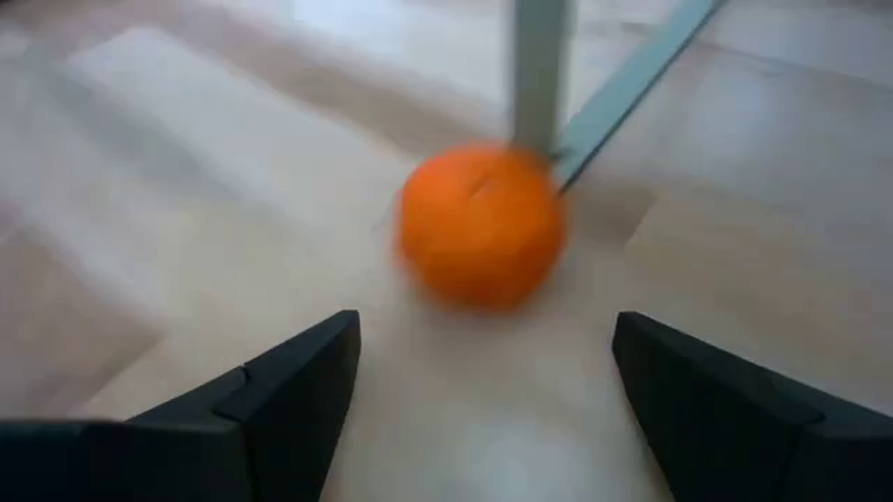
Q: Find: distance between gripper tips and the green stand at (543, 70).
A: around 64 millimeters
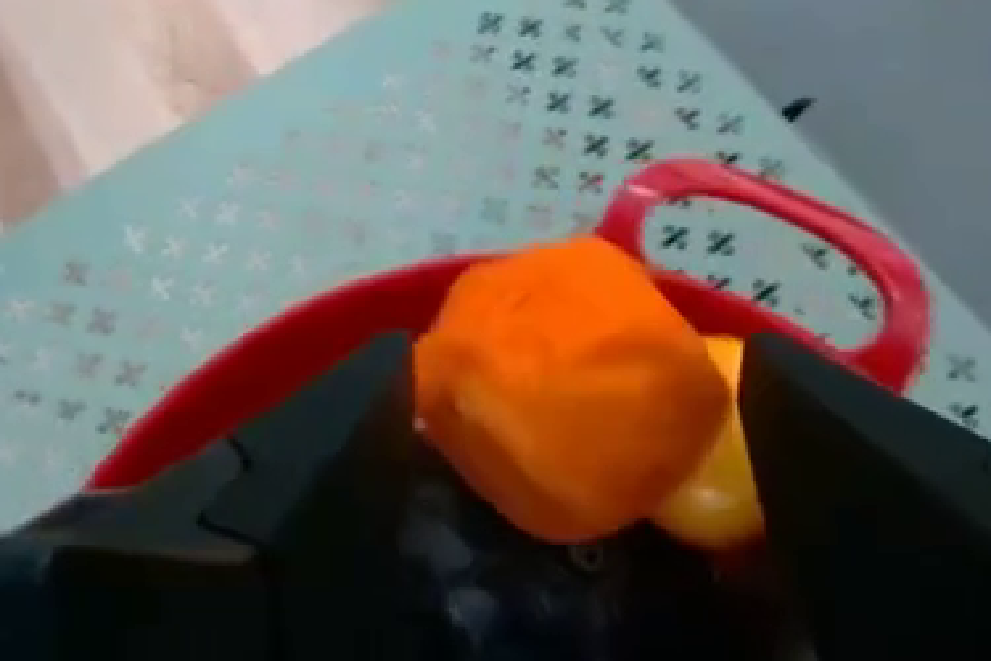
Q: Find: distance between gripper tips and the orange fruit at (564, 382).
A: around 8 millimeters
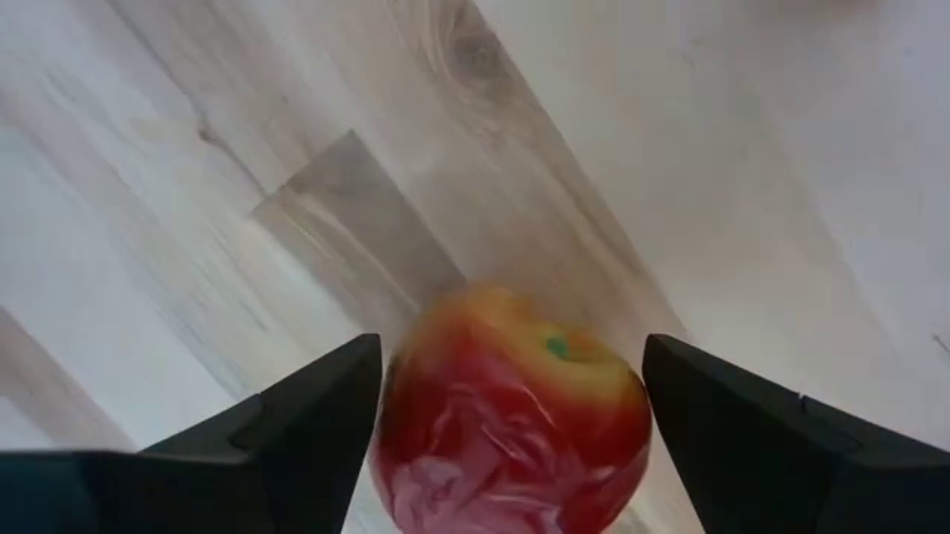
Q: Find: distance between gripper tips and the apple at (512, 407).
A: around 26 millimeters
